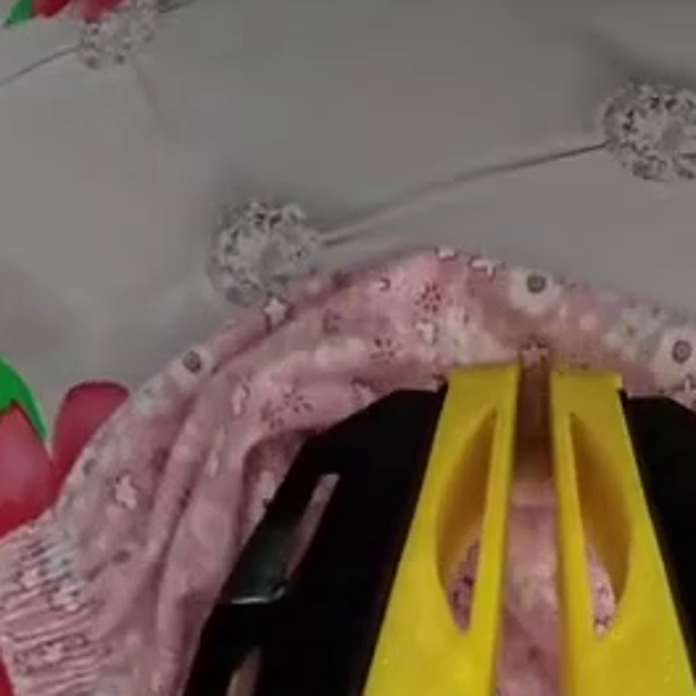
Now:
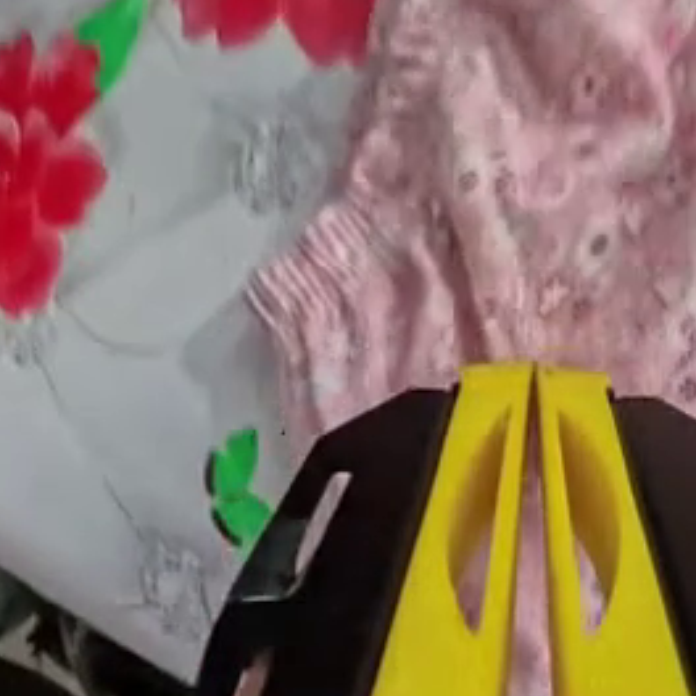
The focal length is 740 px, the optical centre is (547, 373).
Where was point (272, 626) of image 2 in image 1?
on the gripper
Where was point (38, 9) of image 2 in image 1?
out of view
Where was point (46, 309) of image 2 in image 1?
out of view
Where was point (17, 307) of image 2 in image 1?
out of view
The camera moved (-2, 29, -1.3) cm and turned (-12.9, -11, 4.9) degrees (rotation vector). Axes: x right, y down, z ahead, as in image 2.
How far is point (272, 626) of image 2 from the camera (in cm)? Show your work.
Same point in image 1: it moves with the camera, so can't triangulate
Estimated depth ≈ 7.5 cm
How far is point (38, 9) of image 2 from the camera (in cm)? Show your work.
Same point in image 1: out of view, so can't triangulate
Estimated depth ≈ 27.8 cm
